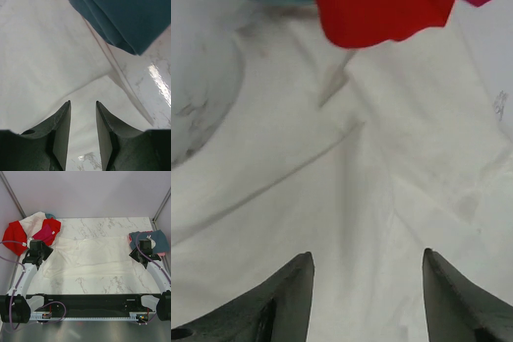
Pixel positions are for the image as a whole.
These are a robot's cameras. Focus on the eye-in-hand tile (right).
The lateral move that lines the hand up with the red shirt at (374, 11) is 0.4 centimetres right.
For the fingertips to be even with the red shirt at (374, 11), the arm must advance 10.7 centimetres.
